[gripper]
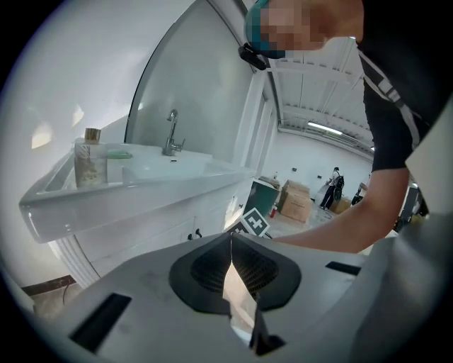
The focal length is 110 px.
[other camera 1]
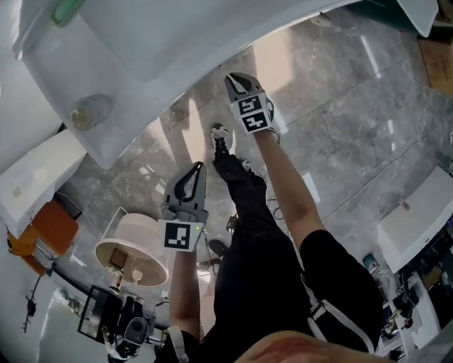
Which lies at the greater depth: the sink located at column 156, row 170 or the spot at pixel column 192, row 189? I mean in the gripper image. sink located at column 156, row 170
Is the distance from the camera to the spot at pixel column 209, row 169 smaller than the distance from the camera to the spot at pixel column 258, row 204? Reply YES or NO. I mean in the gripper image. YES
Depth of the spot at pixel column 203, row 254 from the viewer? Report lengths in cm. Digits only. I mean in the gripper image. 6.1
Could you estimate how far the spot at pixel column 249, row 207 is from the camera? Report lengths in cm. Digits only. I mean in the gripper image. 121.9
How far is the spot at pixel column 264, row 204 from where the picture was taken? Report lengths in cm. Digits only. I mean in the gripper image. 114.1
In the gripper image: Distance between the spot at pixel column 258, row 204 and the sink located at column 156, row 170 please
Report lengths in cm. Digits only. 103.5
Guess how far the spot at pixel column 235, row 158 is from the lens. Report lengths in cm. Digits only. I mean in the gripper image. 173.9
